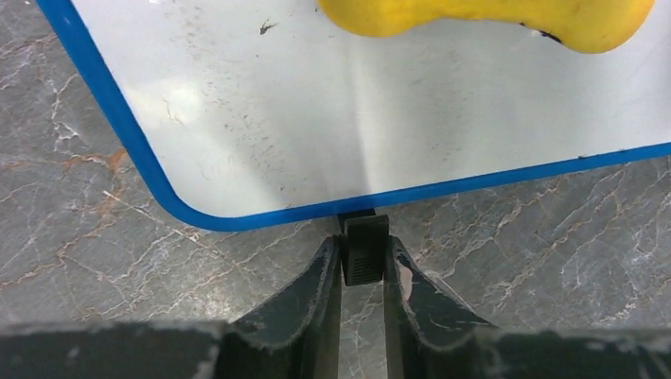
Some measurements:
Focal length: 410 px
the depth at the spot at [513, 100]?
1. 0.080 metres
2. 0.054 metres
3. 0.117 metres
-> 3.
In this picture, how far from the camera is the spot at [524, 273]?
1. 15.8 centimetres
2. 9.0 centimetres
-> 1.
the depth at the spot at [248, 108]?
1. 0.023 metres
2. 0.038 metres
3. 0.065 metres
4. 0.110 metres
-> 4.
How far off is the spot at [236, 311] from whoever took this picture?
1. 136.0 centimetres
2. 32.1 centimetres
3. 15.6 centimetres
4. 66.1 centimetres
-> 3.
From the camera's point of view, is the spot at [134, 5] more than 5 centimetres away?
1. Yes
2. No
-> 1.
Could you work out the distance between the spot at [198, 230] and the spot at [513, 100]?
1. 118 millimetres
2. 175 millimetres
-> 1.
